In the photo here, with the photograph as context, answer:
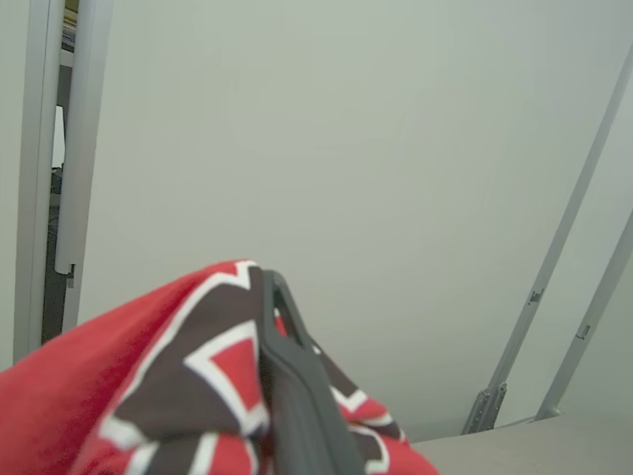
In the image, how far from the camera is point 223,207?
57.1cm

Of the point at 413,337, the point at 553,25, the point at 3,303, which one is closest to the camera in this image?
the point at 3,303

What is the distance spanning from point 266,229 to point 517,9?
1.737ft

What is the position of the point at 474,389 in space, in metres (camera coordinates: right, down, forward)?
(0.402, 0.392, 1.099)

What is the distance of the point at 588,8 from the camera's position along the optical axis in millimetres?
793

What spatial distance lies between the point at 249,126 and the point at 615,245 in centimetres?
82.6

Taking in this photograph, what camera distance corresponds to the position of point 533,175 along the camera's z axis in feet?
2.919

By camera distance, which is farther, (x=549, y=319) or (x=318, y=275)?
(x=549, y=319)

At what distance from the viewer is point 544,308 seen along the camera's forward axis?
41.34 inches

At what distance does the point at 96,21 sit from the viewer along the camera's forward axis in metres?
0.423

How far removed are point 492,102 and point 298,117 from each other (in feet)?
1.208

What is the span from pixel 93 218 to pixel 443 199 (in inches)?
22.98

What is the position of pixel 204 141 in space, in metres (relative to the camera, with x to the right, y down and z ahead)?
(-0.145, -0.124, 0.526)

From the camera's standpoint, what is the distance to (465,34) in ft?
2.201

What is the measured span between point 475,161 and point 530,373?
610 mm

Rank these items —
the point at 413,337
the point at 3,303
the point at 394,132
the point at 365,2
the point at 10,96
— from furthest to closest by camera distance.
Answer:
the point at 413,337, the point at 394,132, the point at 365,2, the point at 3,303, the point at 10,96

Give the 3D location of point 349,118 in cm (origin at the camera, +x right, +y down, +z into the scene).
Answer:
(4.6, -17.1, 62.2)

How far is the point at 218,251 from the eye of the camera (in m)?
0.590

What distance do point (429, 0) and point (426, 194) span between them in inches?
11.63

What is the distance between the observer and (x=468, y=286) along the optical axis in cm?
92.1

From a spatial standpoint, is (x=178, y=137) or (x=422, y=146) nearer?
(x=178, y=137)

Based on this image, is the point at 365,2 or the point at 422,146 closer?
the point at 365,2

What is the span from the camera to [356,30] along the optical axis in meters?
0.578
